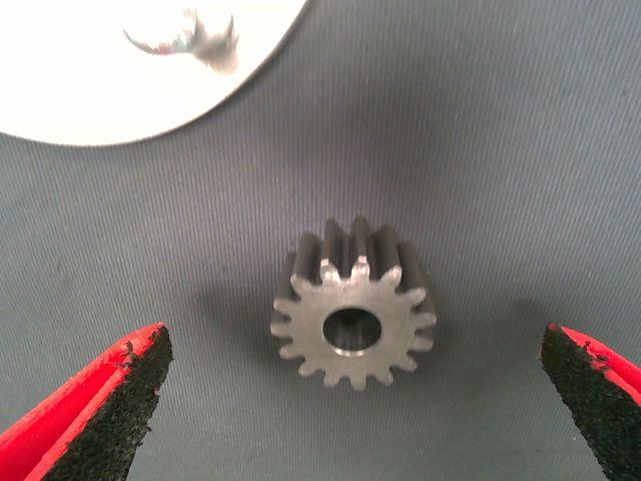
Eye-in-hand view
[request] What's the range from the camera to the pin at x=205, y=38? Tell me briefly.
[reply] Roughly 7 cm.
[request] What's the range from the camera to the disc at x=109, y=80? Tell me briefly.
[reply] Roughly 9 cm.
[request] What's the range from the camera to the point at x=592, y=410? Tell me briefly.
[reply] Roughly 8 cm.
[request] What's the range from the camera to the point at x=308, y=164? Tell me briefly.
[reply] Roughly 10 cm.
[request] What's the range from the camera to the point at x=526, y=467? Tell me briefly.
[reply] Roughly 16 cm.
[request] What's the range from the camera to the point at x=291, y=54? Tell me briefly.
[reply] Roughly 9 cm.
